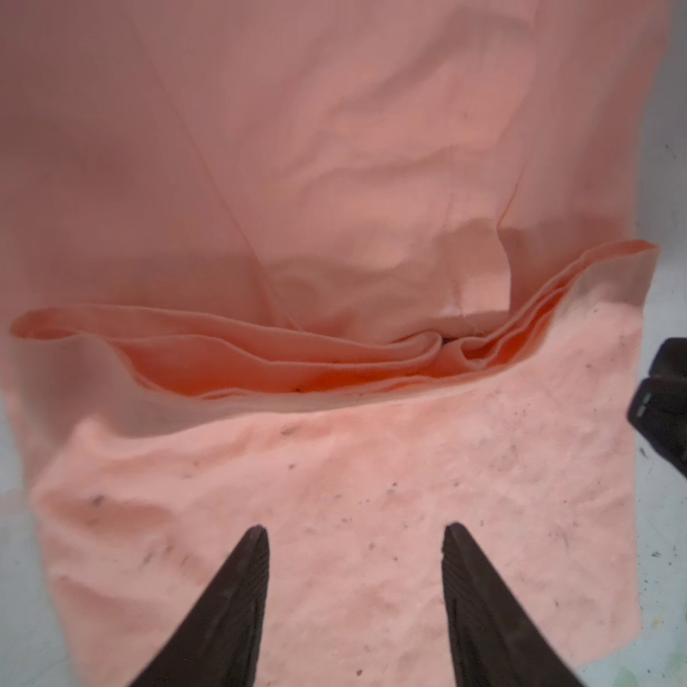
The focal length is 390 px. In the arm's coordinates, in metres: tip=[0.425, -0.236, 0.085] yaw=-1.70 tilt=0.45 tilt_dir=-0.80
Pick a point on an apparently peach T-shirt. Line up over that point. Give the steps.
Apparently peach T-shirt: pixel (293, 213)
Where the gripper would land: (309, 449)
Error right in the image ~ -0.004 m
Error up in the image ~ 0.085 m
Image right, in the arm's axes = (cos(yaw), sin(yaw)) = (cos(-1.70), sin(-1.70)) = (-0.129, -0.992)
Image up, in the arm's axes = (-sin(yaw), cos(yaw)) = (0.992, -0.129)
Move = error right * image right + error up * image up = -0.004 * (-0.129, -0.992) + 0.085 * (0.992, -0.129) = (0.085, -0.007) m
Goal = tip + move = (0.425, -0.236) + (0.085, -0.007) = (0.510, -0.243) m
Distance to move = sqrt(0.085**2 + (-0.007)**2) = 0.085 m
Lined up already (within 0.02 m)? 0.085 >= 0.02, so no
